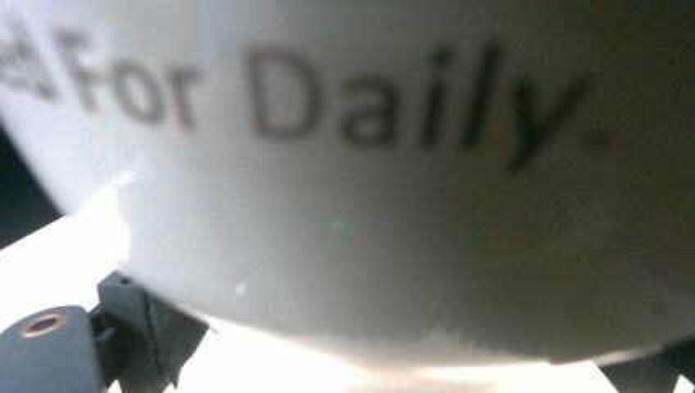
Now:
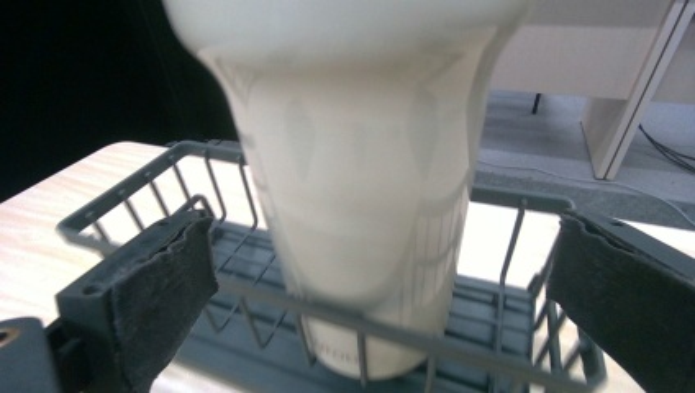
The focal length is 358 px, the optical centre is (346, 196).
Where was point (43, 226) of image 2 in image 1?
[103, 231]
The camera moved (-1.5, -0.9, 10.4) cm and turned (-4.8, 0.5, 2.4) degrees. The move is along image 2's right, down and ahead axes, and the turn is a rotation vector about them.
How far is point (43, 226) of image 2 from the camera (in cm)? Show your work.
Same point in image 1: (103, 231)
Lens distortion: small
Without the rotation = (103, 231) rotated by (4.8, -0.5, -2.4) degrees = (101, 211)
Shift in x = 101 - 43 = 58 px
Pixels from centre = 101 - 346 = -245 px
Depth = (focal length · move right - pixels from centre · move ahead) / shift = (358 · (-1.5) - (-245) · 10.4) / 58 = (-537 - (-2548)) / 58 = 2011 / 58 = 34.7 cm
